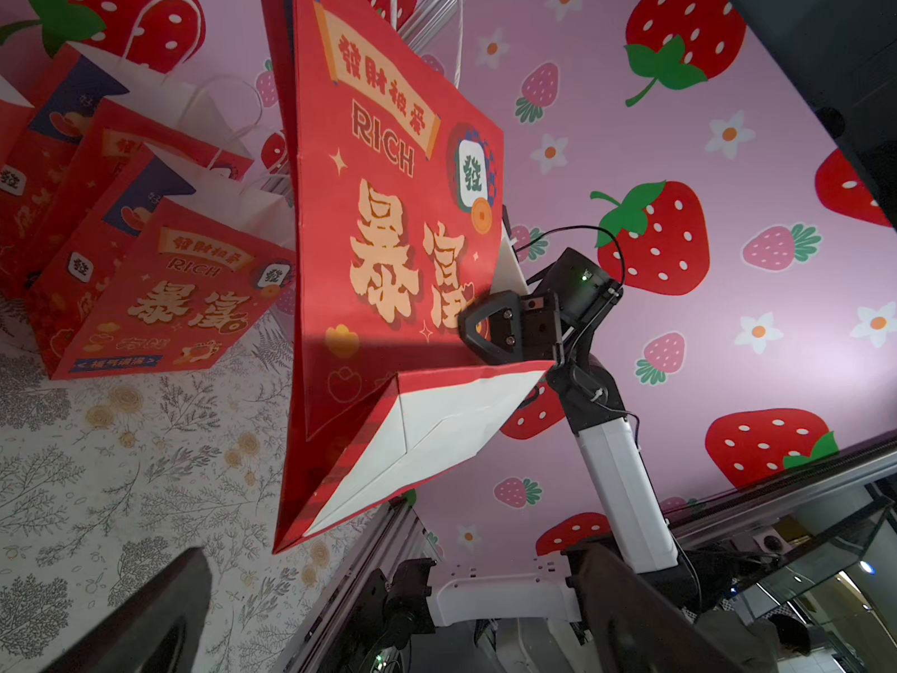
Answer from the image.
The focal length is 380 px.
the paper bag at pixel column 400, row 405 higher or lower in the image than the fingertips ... Higher.
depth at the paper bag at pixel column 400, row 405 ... 14.8 cm.
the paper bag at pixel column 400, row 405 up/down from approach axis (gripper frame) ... 0.3 cm up.
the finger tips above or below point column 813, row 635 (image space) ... Above.
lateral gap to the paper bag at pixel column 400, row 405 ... 0.3 cm left.
